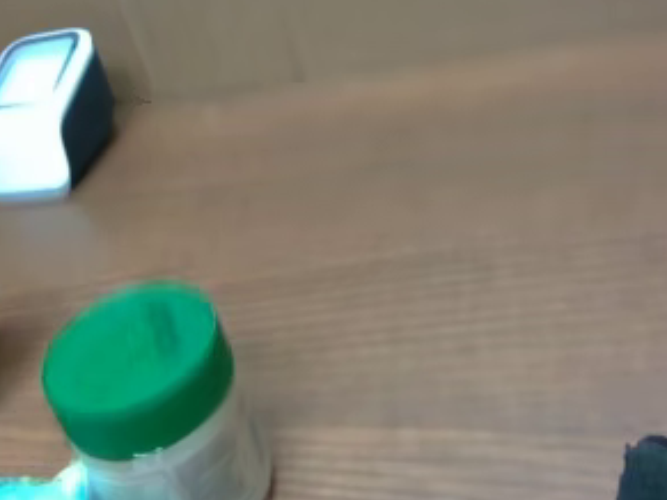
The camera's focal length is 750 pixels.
Pixel 631,264 vs pixel 257,28: is the first one farther from the camera? Reply YES or NO.
Answer:
NO.
What's the depth of pixel 317,244 in this frame? Roughly is fine.
Answer:
Pixel 317,244 sits 43 centimetres from the camera.
How far is pixel 30,205 from me, looking through this camera? Roughly is fine.
Answer:
Pixel 30,205 lies at roughly 55 centimetres from the camera.
